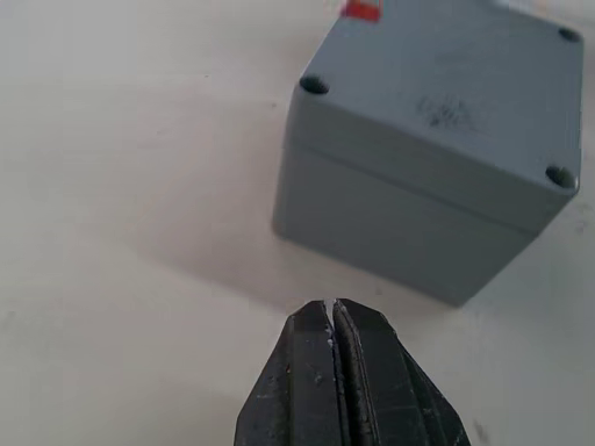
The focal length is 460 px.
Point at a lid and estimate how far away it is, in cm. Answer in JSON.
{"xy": [449, 87], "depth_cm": 11.7}
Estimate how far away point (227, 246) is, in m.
0.147
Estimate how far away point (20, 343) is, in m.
0.122
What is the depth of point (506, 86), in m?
0.121
